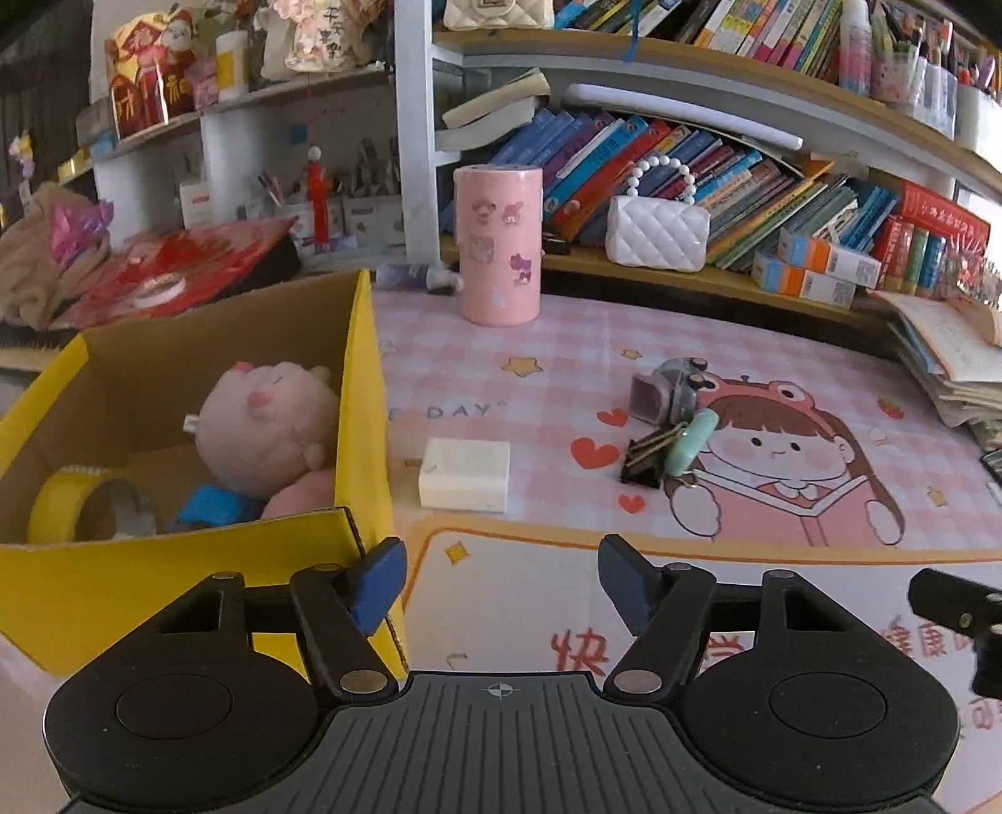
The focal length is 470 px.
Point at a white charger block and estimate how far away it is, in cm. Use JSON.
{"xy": [464, 475], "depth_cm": 26.7}
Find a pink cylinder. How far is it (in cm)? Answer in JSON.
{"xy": [498, 244], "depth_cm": 42.5}
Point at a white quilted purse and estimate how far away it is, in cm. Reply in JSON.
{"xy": [657, 231], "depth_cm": 50.0}
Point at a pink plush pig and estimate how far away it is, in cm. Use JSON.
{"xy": [266, 422], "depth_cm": 21.2}
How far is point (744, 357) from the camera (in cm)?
44.4
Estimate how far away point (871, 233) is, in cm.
45.9
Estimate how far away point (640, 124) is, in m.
0.479
